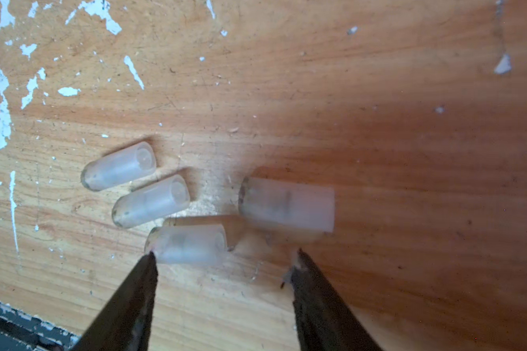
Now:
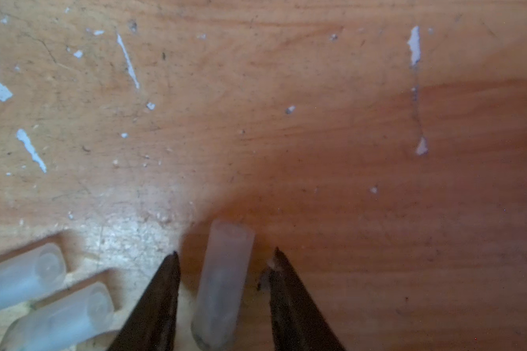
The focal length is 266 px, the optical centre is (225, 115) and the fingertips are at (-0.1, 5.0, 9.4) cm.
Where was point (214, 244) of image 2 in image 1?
[272, 153]
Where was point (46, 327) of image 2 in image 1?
[142, 199]
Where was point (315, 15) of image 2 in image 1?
out of view
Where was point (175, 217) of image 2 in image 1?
[240, 128]
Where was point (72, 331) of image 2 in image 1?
[160, 203]
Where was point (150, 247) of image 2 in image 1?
[220, 152]
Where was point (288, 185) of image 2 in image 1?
[346, 103]
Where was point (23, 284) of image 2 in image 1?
[129, 166]
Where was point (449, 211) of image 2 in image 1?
out of view
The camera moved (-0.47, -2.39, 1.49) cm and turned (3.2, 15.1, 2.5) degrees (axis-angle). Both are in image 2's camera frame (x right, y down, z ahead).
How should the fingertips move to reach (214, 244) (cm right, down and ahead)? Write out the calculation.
In image 1: (272, 153)
Lens distortion: small
Without the rotation = (272, 153) rotated by (-3.2, -15.1, -2.5) degrees = (203, 167)
Disparity in y = 167 - 244 = -77 px
Pixels from centre = 167 - 115 = 52 px
Depth = (focal length * move down - pixels from centre * move ahead) / disparity = (266 * (-2.39) - 52 * 1.49) / (-77) = (-635.74 - 77.48) / (-77) = -713.22 / (-77) = 9.3 cm
Right of the camera ~ -0.4 cm
Down from the camera ~ 4.2 cm
Offset = (right, down, depth) - fingertips = (-0.4, 4.2, 9.3) - (-0.1, 5.0, 9.4) = (-0.3, -0.8, -0.1) cm
Between the fingers? yes
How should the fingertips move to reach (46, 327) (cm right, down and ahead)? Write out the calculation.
In image 1: (142, 199)
Lens distortion: small
Without the rotation = (142, 199) rotated by (-3.2, -15.1, -2.5) degrees = (58, 234)
Disparity in y = 234 - 327 = -93 px
Pixels from centre = 234 - 115 = 119 px
Depth = (focal length * move down - pixels from centre * move ahead) / disparity = (266 * (-2.39) - 119 * 1.49) / (-93) = (-635.74 - 177.31) / (-93) = -813.05 / (-93) = 8.7 cm
Right of the camera ~ -5.9 cm
Down from the camera ~ 6.6 cm
Offset = (right, down, depth) - fingertips = (-5.9, 6.6, 8.7) - (-0.1, 5.0, 9.4) = (-5.8, 1.6, -0.7) cm
Between the fingers? no
